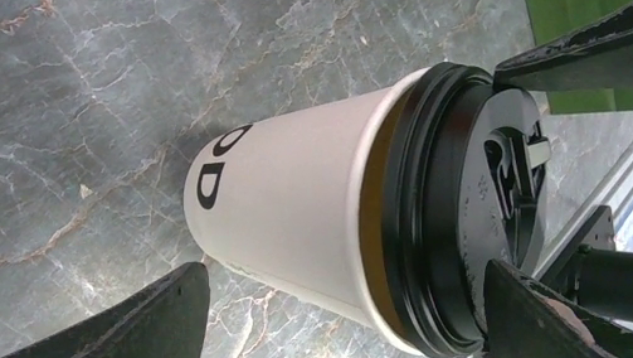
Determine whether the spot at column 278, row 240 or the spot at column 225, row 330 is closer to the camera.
The spot at column 278, row 240

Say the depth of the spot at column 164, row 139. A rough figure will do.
223 mm

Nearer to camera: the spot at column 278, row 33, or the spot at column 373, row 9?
The spot at column 278, row 33

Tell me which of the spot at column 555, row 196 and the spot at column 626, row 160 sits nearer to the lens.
The spot at column 555, row 196

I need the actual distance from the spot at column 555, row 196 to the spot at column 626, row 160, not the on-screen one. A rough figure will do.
198 mm

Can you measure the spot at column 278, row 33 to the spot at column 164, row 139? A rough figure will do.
78 mm

